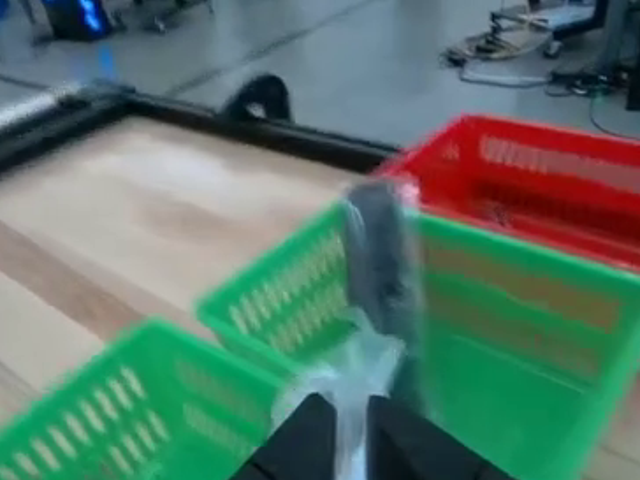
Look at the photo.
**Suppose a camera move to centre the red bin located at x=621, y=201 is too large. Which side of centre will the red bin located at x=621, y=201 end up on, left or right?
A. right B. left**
B. left

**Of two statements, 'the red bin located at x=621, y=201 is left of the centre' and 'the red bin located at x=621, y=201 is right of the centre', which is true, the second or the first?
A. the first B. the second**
B. the second

